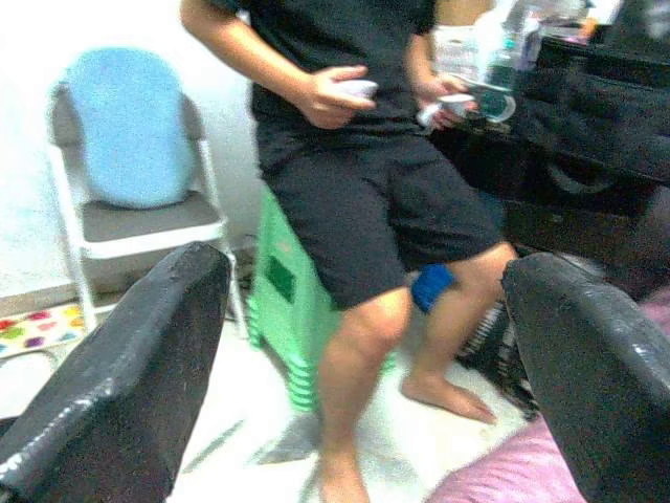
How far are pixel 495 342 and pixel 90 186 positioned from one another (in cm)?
111.1

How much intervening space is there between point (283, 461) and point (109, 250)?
2.006 feet

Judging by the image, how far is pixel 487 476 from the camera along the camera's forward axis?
0.506m

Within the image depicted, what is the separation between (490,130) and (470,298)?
0.437 meters

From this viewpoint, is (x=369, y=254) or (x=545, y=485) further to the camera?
(x=369, y=254)

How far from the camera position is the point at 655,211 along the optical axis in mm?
835

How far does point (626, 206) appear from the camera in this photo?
85.3 centimetres

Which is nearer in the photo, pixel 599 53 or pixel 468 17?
pixel 599 53

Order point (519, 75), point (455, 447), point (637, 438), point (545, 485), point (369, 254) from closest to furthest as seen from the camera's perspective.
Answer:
point (637, 438), point (545, 485), point (369, 254), point (455, 447), point (519, 75)

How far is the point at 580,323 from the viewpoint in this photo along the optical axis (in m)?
0.071

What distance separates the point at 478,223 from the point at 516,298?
2.537 feet

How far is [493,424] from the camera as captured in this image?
3.381ft

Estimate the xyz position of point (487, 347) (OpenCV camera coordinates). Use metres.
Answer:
(0.387, 0.249, 1.081)

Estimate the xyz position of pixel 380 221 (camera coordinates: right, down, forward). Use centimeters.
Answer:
(7.9, -4.7, 73.6)

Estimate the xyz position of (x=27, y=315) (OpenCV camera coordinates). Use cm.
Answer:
(-92.1, 20.1, 128.4)

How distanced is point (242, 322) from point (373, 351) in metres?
0.646

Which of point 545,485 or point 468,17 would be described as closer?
point 545,485

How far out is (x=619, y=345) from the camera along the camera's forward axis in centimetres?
6.3

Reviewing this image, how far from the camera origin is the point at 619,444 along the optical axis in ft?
0.210

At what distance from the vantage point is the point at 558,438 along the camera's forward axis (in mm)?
81

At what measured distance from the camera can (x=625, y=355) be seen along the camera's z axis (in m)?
0.062

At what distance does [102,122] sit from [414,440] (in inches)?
42.76

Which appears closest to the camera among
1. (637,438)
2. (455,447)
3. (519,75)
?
(637,438)
